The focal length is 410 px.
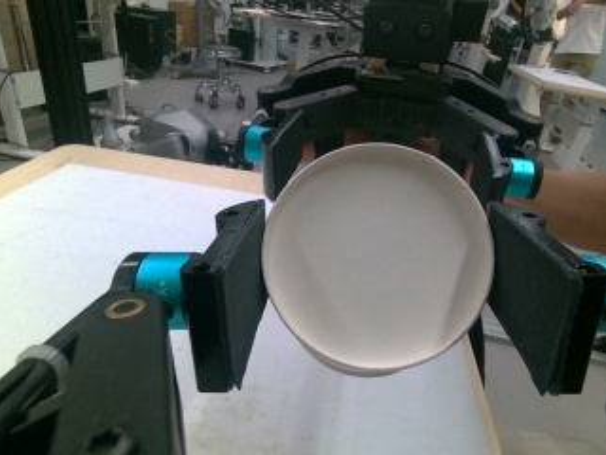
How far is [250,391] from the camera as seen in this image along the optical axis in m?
0.29

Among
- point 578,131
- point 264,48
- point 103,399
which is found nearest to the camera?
point 103,399

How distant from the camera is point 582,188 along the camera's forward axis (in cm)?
28.9

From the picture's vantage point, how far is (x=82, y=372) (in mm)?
58

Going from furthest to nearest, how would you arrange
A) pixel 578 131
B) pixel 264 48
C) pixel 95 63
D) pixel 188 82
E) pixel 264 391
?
pixel 264 48, pixel 188 82, pixel 578 131, pixel 95 63, pixel 264 391

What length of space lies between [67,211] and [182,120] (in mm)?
1624

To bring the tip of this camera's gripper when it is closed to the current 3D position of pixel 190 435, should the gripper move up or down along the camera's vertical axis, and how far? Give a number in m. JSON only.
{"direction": "down", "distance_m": 0.121}

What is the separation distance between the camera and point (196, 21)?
4062mm

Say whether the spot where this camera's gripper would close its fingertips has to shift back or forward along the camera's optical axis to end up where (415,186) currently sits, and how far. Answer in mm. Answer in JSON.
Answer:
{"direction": "back", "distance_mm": 26}

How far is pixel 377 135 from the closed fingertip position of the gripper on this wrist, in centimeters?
11.9

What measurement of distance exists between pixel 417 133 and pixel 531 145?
0.06 metres

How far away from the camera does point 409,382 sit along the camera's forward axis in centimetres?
31.2

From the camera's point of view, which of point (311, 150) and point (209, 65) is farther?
point (209, 65)

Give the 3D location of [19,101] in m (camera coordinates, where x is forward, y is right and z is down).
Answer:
(1.896, -1.228, -0.550)

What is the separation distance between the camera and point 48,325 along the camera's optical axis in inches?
13.00

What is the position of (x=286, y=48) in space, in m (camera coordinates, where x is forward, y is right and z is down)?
(5.030, -0.185, -2.183)

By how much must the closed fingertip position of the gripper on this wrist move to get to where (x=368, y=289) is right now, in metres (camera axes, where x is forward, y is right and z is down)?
(-0.029, -0.006, 0.005)

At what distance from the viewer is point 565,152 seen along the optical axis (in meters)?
2.88

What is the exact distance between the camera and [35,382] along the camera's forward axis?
6.1 cm

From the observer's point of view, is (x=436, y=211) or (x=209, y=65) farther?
(x=209, y=65)

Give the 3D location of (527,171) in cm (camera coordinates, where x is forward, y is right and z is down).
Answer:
(14.4, 8.2, -2.1)

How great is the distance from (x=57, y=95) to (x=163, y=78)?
8.883 feet

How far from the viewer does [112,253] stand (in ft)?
1.37

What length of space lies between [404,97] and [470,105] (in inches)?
1.29

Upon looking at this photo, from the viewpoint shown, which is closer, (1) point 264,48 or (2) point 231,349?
(2) point 231,349

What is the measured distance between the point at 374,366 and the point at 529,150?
0.13 m

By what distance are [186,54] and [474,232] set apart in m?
4.28
